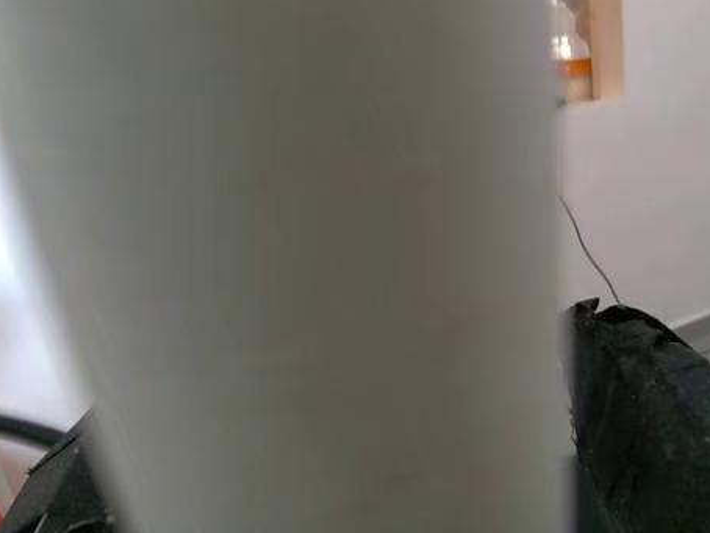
**Question:** From where the camera stands, is the spot at (91, 22) or the spot at (612, 341) closer?
**Answer:** The spot at (91, 22)

**Question:** How far is the spot at (164, 100) from me, looking through this camera (m)? A rough figure will do.
**Answer:** Approximately 0.06 m

**Question:** Which is further into the scene, the spot at (171, 155) or the spot at (606, 338)?
**Answer:** The spot at (606, 338)

**Question:** What is the depth value of the spot at (125, 52) (m)? A rough figure will do.
**Answer:** Approximately 0.06 m

